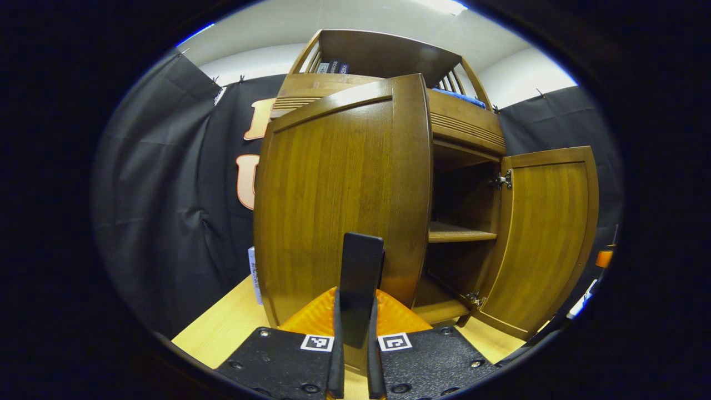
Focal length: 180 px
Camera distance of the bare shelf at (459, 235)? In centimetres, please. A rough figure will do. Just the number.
36

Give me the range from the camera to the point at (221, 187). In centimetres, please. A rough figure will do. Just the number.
81

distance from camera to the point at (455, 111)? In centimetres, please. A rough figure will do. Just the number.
31

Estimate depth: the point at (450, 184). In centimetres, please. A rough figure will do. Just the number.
59

